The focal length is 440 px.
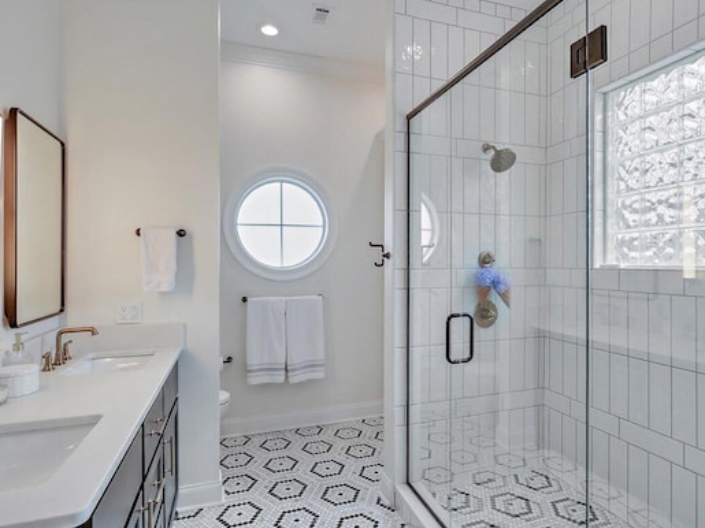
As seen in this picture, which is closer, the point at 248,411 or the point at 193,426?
the point at 193,426

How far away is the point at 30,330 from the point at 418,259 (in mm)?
1705

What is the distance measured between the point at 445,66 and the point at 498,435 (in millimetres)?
1829

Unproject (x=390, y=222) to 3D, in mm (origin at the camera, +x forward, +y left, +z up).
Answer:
(2266, -200, 212)

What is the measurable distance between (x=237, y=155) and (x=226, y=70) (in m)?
0.59

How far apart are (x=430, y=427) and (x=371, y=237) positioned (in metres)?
1.72

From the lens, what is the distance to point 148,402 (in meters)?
1.38

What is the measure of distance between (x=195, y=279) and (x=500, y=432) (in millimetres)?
1661

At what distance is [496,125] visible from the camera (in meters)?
1.94

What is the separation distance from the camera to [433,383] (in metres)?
2.17

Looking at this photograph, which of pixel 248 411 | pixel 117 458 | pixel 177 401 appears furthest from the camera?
pixel 248 411

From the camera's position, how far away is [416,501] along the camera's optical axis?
6.82 feet

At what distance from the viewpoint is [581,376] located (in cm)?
196

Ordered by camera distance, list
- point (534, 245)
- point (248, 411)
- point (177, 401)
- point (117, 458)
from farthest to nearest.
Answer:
point (248, 411)
point (177, 401)
point (534, 245)
point (117, 458)

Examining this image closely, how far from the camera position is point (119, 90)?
2.23 metres

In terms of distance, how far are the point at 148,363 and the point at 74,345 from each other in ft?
1.55

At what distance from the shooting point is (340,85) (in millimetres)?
3447

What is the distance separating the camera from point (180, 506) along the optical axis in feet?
7.37

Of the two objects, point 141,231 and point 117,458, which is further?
point 141,231

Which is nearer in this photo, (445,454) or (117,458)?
(117,458)

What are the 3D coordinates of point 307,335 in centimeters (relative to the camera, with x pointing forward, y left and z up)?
(332, 33, -54)

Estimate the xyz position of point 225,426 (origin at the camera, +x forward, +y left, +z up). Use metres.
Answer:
(3.22, 0.91, -1.17)

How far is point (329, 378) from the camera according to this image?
346cm
